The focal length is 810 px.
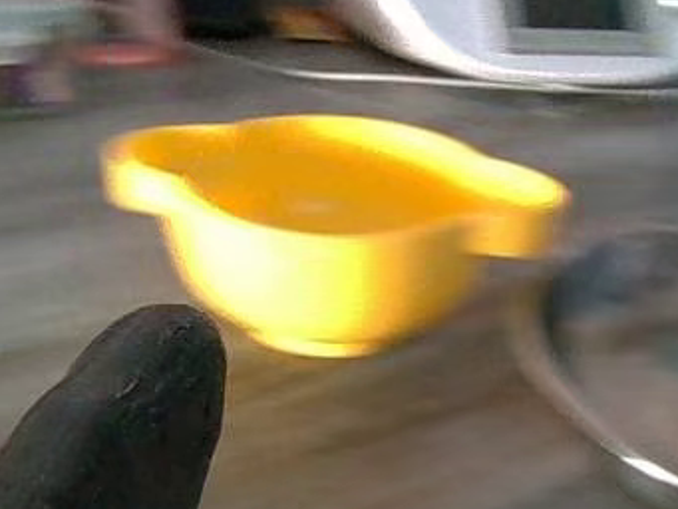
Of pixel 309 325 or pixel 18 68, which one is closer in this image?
pixel 309 325

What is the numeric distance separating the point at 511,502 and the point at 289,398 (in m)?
0.08

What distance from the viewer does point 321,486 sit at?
21.7 cm

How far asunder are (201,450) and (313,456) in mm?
137

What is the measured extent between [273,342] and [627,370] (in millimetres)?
118

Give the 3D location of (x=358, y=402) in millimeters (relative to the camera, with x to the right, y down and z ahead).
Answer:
(6, 46, 249)

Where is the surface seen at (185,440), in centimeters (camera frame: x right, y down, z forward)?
(-1.7, 2.0, 8.9)

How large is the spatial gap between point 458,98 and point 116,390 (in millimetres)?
491

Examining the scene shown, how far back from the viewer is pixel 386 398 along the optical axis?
251 mm

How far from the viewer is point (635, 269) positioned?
0.29 m

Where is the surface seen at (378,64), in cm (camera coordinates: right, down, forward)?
(3.0, -13.8, 59.6)

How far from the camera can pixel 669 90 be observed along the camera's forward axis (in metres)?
0.56

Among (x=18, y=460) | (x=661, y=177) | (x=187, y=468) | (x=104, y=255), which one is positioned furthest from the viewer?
(x=661, y=177)

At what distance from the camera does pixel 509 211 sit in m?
0.24

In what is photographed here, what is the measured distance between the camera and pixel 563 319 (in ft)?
0.87

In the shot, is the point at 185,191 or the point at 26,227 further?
the point at 26,227

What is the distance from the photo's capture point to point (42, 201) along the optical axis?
36.9 cm

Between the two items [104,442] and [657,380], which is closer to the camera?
[104,442]

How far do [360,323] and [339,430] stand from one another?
3.3 centimetres

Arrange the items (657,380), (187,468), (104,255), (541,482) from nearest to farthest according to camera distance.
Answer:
1. (187,468)
2. (541,482)
3. (657,380)
4. (104,255)

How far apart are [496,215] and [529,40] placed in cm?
32.3

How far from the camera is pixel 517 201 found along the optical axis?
0.881 feet

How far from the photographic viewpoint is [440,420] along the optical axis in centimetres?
24.2
